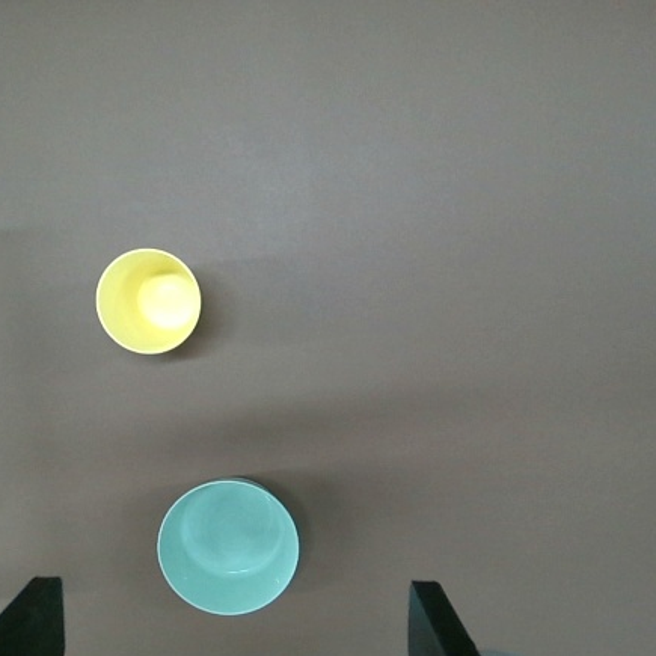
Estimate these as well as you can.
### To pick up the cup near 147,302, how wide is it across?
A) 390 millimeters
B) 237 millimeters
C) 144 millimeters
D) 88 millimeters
D

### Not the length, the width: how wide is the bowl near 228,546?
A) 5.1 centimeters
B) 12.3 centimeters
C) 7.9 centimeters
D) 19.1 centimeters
B

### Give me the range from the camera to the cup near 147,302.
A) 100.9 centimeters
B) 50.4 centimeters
B

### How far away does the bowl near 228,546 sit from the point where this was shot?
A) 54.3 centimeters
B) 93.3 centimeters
A

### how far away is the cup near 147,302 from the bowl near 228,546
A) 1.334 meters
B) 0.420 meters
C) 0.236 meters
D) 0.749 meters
C

